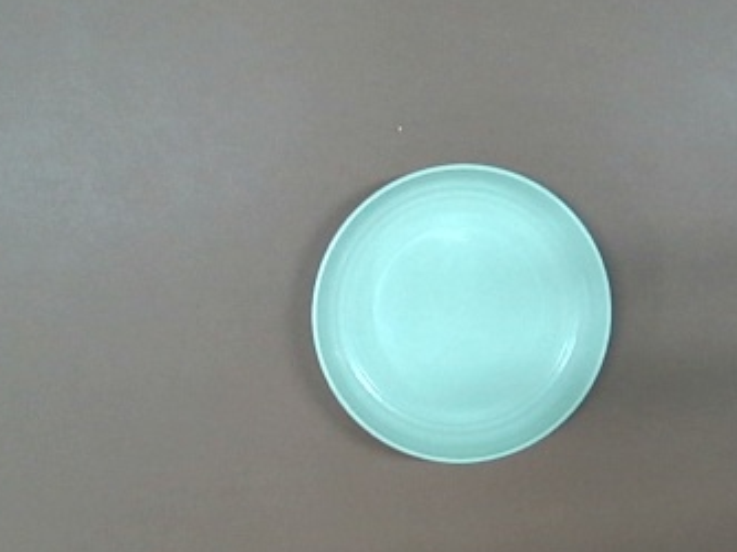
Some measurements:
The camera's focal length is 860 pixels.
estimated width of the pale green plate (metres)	0.178
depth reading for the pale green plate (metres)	0.530
